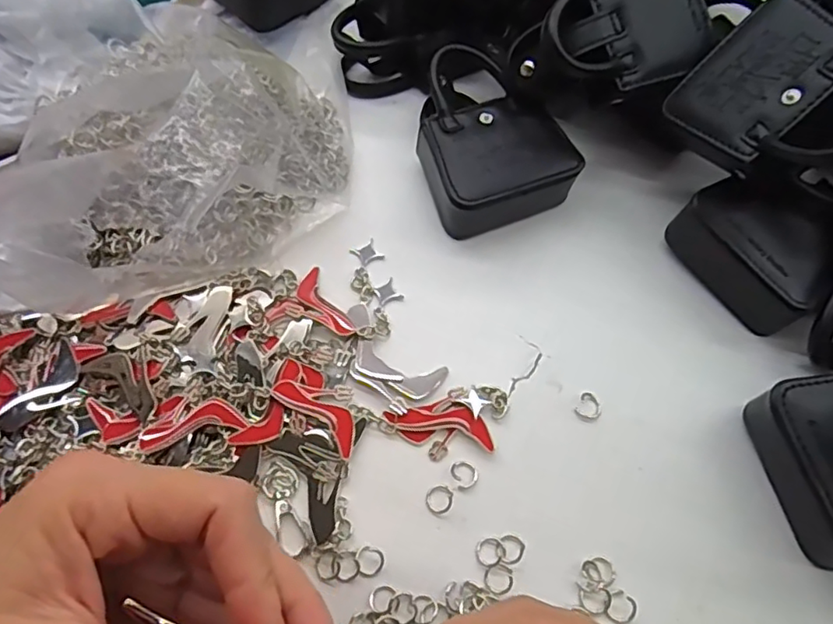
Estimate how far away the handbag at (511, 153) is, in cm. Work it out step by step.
Edges: (450, 44), (514, 222)
Actual size ≈ 10.6 cm
Apparent size = √((514 − 450)² + (222 − 44)²) = 189 px
Focal length ≈ 590 px
Distance = focal length × actual size / apparent size = 590 × 10.6 / 189 = 33.1 cm
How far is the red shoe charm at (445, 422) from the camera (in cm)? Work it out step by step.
Edges: (383, 416), (489, 432)
Actual size ≈ 5.1 cm
Apparent size = √((489 − 383)² + (432 − 416)²) = 107 px
Distance = focal length × actual size / apparent size = 590 × 5.1 / 107 = 28.1 cm
